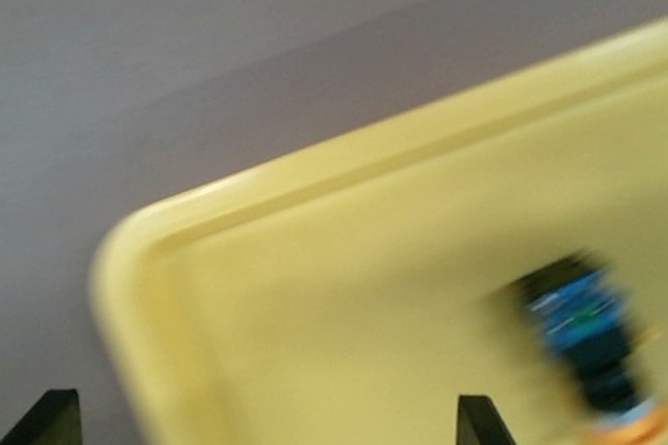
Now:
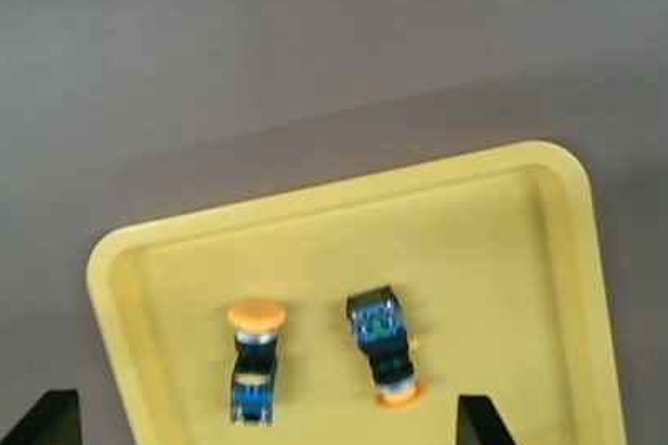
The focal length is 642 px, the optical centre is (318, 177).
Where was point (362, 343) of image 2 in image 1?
[556, 349]
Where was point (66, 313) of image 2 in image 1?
[69, 359]
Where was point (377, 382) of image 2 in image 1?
[586, 412]
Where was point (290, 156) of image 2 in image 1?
[401, 61]
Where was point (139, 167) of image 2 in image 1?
[163, 109]
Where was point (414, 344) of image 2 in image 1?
[629, 343]
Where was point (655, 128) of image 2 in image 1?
out of view
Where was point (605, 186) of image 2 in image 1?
out of view
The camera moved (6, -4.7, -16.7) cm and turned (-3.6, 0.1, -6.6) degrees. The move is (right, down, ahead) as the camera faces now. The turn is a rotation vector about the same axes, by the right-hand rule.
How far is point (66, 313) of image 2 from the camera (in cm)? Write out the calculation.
In image 1: (69, 359)
Lens distortion: small
With the camera's turn undone = (69, 359) rotated by (3.6, -0.1, 6.6) degrees = (55, 287)
Shift in y = 287 - 313 = -26 px
Pixels from centre = 287 - 177 = 110 px
Depth = (focal length * move down - pixels from centre * move ahead) / shift = (642 * (-4.7) - 110 * (-16.7)) / (-26) = (-3017.4 - (-1837)) / (-26) = -1180.4 / (-26) = 45.4 cm
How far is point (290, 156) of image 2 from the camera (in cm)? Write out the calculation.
In image 1: (401, 61)
Lens distortion: small
With the camera's turn undone = (401, 61) rotated by (3.6, -0.1, 6.6) degrees = (416, 29)
Shift in y = 29 - 156 = -127 px
Pixels from centre = 29 - 177 = -148 px
Depth = (focal length * move down - pixels from centre * move ahead) / shift = (642 * (-4.7) - (-148) * (-16.7)) / (-127) = (-3017.4 - 2471.6) / (-127) = -5489 / (-127) = 43.2 cm
